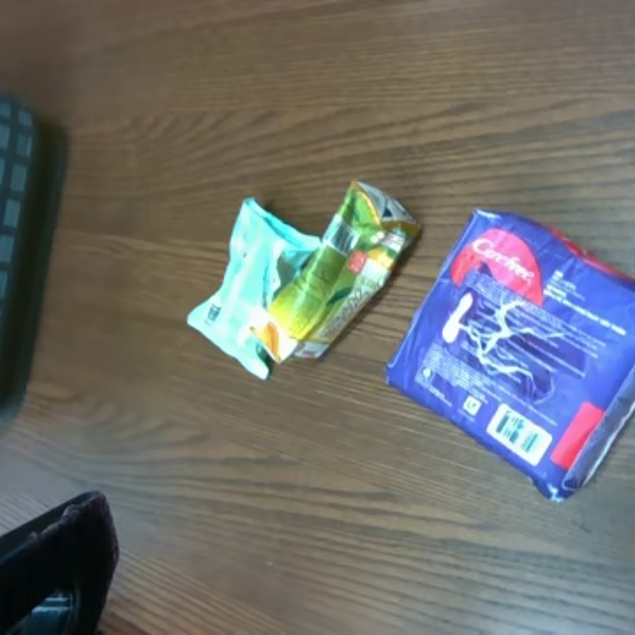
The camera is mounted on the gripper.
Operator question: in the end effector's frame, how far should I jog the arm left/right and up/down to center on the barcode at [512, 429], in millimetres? 67 right and 117 down
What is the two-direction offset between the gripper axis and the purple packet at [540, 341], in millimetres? 82 right and 71 down
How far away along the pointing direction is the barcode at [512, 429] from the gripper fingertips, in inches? 7.4
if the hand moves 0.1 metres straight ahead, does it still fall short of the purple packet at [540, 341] yes
